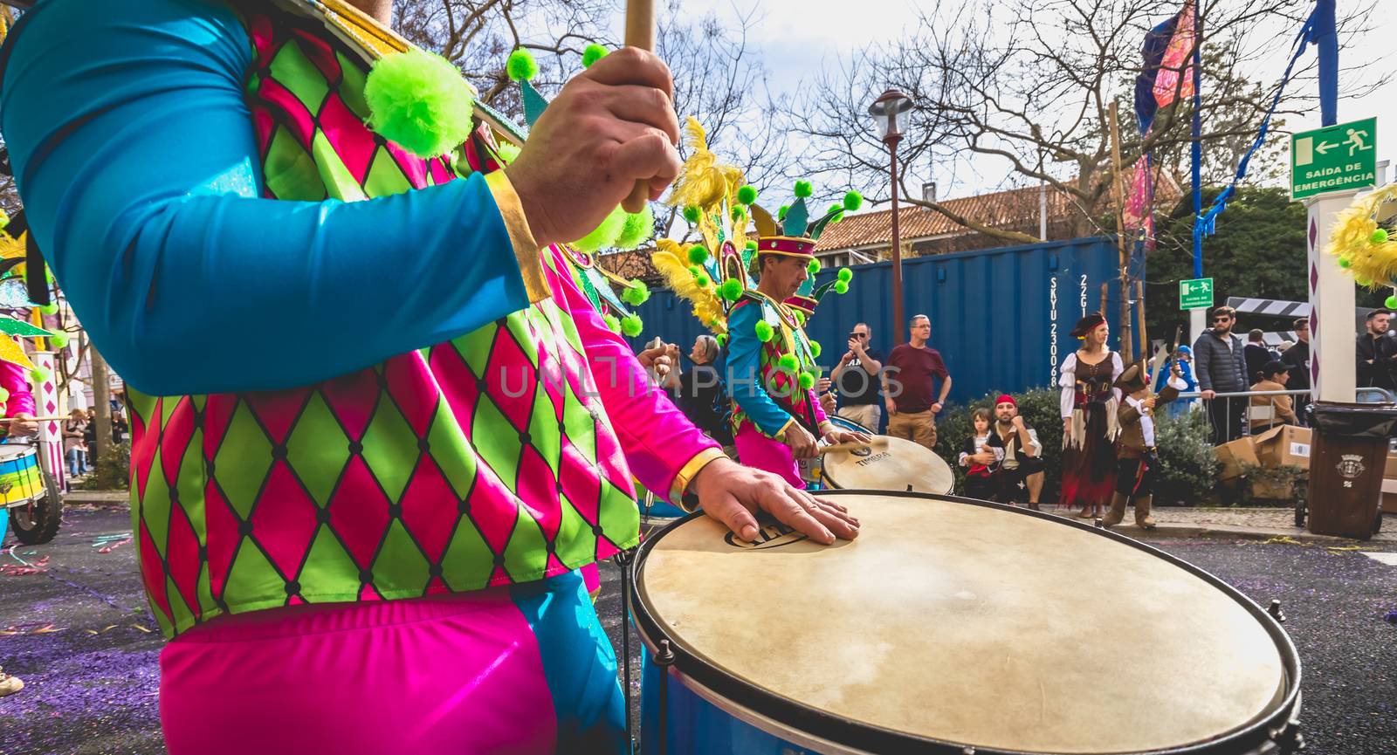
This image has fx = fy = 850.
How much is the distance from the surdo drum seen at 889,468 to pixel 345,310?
279.9 cm
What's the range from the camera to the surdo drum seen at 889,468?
348.4 cm
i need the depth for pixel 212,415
110.1 cm
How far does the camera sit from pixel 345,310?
99.1 cm
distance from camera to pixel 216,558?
109.6 cm
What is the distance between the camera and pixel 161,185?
99.5 cm
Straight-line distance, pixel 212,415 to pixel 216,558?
18.4 cm
